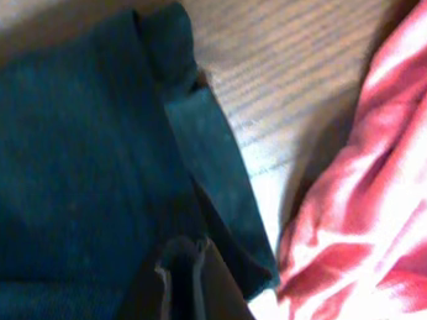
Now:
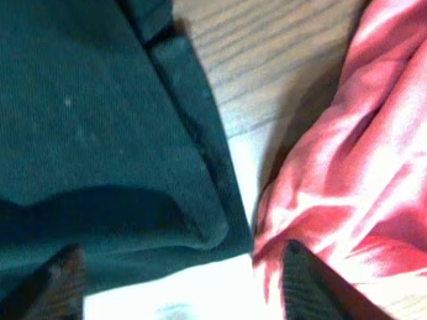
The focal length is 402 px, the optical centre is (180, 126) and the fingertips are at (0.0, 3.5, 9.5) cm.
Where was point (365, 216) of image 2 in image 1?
[387, 252]
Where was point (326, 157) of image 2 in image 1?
[343, 196]
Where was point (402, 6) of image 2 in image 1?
[409, 53]
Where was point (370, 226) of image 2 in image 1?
[392, 262]
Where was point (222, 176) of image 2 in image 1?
[246, 215]
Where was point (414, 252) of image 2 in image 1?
out of view
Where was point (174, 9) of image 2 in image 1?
[197, 64]
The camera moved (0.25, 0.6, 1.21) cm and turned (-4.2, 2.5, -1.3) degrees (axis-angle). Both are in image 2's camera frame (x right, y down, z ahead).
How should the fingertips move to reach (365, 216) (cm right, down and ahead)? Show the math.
Match in image 1: (387, 252)
Lens distortion: small
With the camera's turn undone = (387, 252) rotated by (4.2, -2.5, 1.3) degrees = (359, 222)
Shift in x = 359 - 365 = -6 px, too small to triangulate
Estimated depth ≈ 18.7 cm
Right of the camera = (x - centre x) * depth / focal length = (365 - 180) * 18.7 / 402 = 8.6 cm
Down from the camera = (y - centre y) * depth / focal length = (216 - 126) * 18.7 / 402 = 4.2 cm
Offset = (right, down, depth) - fingertips = (8.6, 4.2, 18.7) - (0.0, 3.5, 9.5) = (8.6, 0.7, 9.2) cm
Between the fingers? no
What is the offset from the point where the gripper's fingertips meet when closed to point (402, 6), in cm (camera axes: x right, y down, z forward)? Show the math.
Match in image 1: (409, 53)
Lens distortion: small
With the camera's turn undone = (409, 53) rotated by (4.2, -2.5, 1.3) degrees = (392, 29)
Shift in y = 29 - 6 = 23 px
Pixels from centre = 29 - 126 = -97 px
Depth = (focal length * move down - pixels from centre * move ahead) / shift = (402 * 0.6 - (-97) * 1.21) / 23 = (241.2 - (-117.37)) / 23 = 358.57 / 23 = 15.6 cm
Right of the camera = (x - centre x) * depth / focal length = (402 - 180) * 15.6 / 402 = 8.6 cm
Down from the camera = (y - centre y) * depth / focal length = (6 - 126) * 15.6 / 402 = -4.7 cm
Offset = (right, down, depth) - fingertips = (8.6, -4.7, 15.6) - (0.0, 3.5, 9.5) = (8.6, -8.2, 6.1) cm
Between the fingers? no
